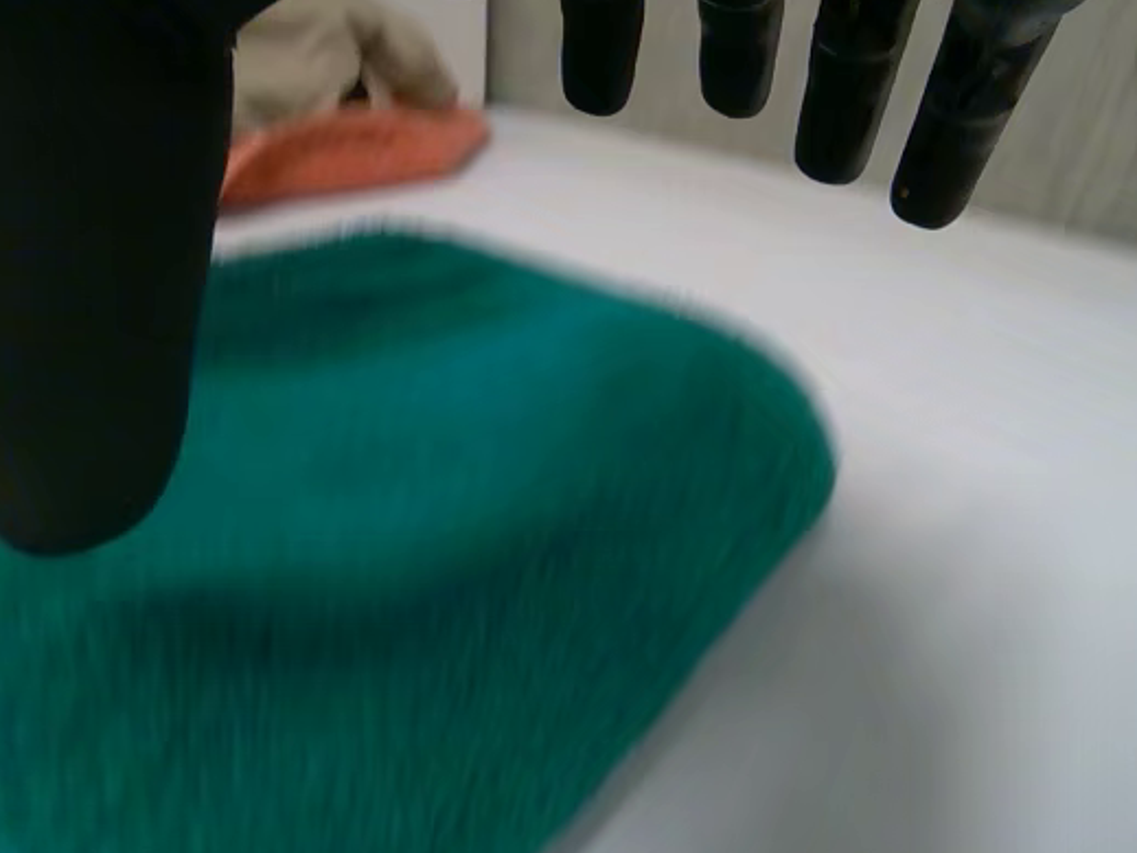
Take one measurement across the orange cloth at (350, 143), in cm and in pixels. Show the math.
Physical size ≈ 4.8 cm
Opposite edges: (345, 108), (359, 190)
Size in the image = √((359 - 345)² + (190 - 108)²) = 83 px
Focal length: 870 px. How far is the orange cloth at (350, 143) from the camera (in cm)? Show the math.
Distance from the camera = focal length · physical size / size in the image = 870 · 4.8 / 83 = 50.3 cm
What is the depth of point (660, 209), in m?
0.527
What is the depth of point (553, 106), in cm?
86.2
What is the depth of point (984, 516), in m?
0.244
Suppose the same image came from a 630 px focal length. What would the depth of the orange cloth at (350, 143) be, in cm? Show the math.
Distance from the camera = focal length · physical size / size in the image = 630 · 4.8 / 83 = 36.4 cm
